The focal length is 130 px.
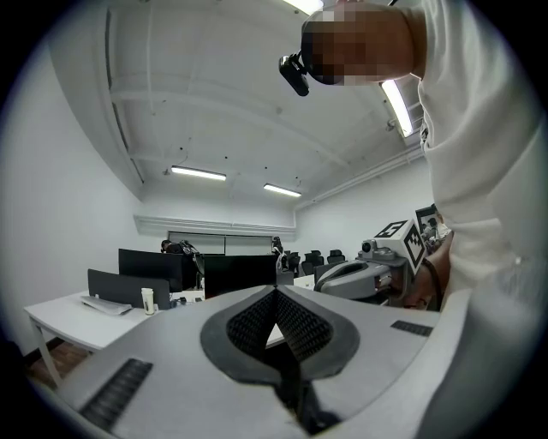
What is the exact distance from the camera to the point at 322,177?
3927 mm

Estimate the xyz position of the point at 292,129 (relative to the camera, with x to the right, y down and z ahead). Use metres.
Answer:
(0.343, -1.799, 2.226)

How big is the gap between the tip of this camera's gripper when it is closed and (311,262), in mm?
2870

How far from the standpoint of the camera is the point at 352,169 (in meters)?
3.221

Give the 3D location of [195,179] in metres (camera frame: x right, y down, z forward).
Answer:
(-2.484, -1.312, 3.595)

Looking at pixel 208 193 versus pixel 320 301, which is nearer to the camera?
pixel 320 301

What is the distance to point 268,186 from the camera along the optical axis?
10.885 ft

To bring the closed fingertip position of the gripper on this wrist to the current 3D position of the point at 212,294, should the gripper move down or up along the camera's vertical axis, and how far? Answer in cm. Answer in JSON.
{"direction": "down", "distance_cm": 50.2}

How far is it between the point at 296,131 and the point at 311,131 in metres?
0.326

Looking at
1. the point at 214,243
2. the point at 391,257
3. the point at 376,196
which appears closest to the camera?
the point at 391,257

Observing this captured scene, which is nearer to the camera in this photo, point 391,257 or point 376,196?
point 391,257

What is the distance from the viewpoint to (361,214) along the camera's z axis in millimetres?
3045

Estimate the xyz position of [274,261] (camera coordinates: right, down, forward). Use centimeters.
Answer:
(-0.5, 37.6, 119.4)

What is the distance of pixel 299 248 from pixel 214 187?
373.6 centimetres

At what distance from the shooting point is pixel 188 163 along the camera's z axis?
114.54 inches

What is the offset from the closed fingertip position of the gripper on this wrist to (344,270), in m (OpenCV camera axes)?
(0.111, 0.030, 0.088)

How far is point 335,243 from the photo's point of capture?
360.2cm

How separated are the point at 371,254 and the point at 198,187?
4621mm

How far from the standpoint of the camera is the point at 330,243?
3720 millimetres

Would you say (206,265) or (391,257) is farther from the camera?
(206,265)

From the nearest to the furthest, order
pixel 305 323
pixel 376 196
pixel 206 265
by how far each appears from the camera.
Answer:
pixel 305 323
pixel 206 265
pixel 376 196

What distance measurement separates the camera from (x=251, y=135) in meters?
2.397

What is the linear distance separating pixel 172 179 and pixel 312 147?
13.685 ft

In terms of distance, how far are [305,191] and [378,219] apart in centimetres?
267.2

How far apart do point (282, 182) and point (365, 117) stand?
113.88 inches

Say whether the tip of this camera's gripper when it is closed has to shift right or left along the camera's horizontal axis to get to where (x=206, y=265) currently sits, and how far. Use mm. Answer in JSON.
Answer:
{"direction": "left", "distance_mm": 517}

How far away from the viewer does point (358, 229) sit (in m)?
3.076
